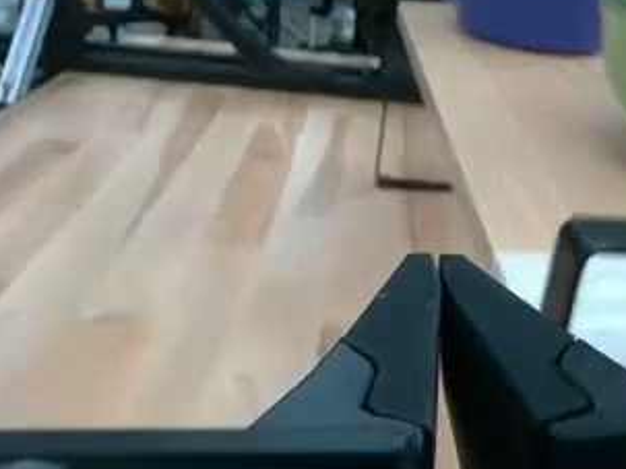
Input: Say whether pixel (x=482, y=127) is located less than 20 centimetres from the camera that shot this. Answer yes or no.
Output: No
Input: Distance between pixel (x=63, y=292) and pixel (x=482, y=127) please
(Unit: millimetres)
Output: About 262 millimetres
